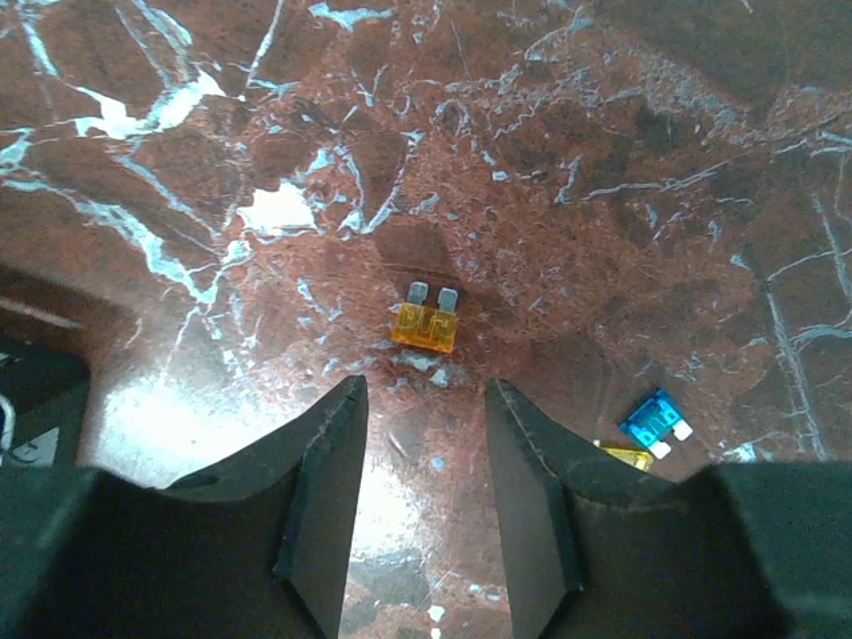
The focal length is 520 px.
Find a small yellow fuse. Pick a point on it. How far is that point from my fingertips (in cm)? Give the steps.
Where the fingertips would meet: pixel (409, 387), depth ≈ 14.9 cm
Small yellow fuse: pixel (424, 326), depth ≈ 15.9 cm
Forward = object depth - fingertip depth = 15.9 - 14.9 = 1.0 cm
Right of the fingertips ≈ 0.4 cm
Down from the fingertips ≈ -1.7 cm
Distance = √(forward² + right² + down²) = √(1.0² + 0.4² + (-1.7)²) = 2.0 cm
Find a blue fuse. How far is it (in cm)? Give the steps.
Pixel: (658, 418)
Opposite edges: (639, 445), (678, 408)
Apparent size = √((678 - 639)² + (445 - 408)²) = 54 px
Physical size ≈ 1.7 cm
Depth = focal length · physical size / apparent size = 520 · 1.7 / 54 = 16.4 cm
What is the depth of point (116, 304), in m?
0.16
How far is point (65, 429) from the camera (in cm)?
15.4
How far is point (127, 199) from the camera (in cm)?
15.0
